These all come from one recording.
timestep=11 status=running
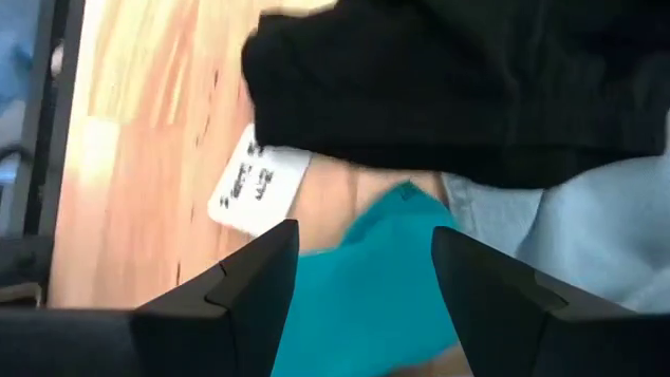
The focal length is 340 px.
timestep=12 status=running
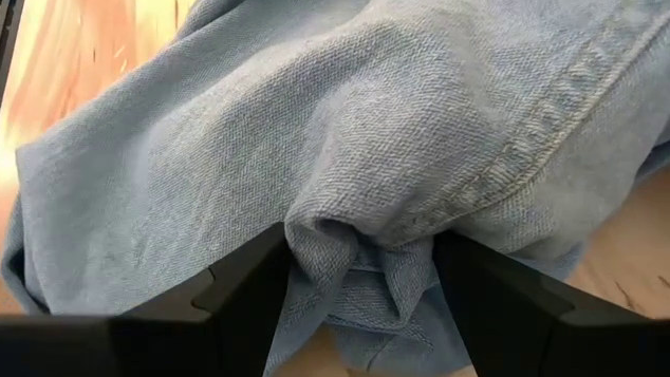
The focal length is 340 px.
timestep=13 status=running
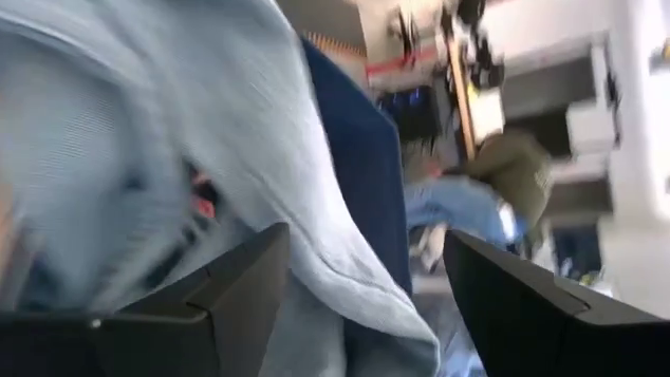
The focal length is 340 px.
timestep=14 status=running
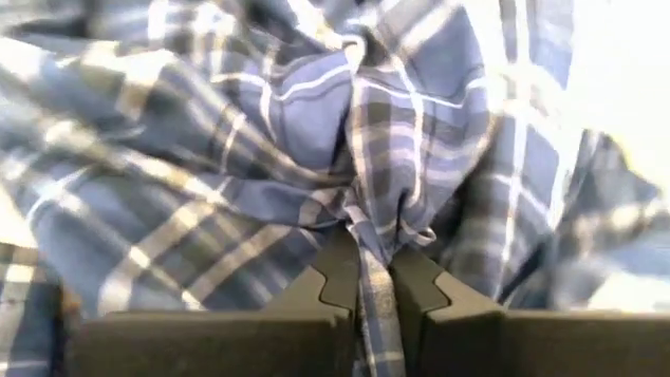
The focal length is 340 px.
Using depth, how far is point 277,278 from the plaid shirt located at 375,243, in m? 0.037 metres
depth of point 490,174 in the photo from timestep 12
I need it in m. 0.082 metres
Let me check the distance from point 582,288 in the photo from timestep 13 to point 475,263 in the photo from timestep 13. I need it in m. 0.024 metres
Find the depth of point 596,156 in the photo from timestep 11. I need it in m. 0.163 metres
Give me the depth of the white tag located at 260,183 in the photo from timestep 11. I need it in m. 0.163 metres
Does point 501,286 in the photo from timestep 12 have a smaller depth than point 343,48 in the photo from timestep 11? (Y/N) Y
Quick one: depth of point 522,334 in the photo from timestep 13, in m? 0.070 metres
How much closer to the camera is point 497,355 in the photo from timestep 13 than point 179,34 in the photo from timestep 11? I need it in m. 0.087 metres
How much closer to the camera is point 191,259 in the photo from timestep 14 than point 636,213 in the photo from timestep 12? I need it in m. 0.080 metres
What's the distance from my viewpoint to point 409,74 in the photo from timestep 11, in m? 0.130 metres
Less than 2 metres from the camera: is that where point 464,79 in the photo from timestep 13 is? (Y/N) N
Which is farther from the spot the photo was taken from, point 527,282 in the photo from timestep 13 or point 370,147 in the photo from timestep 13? point 370,147 in the photo from timestep 13
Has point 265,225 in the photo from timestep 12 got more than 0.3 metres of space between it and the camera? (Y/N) N
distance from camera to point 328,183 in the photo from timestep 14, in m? 0.108 metres
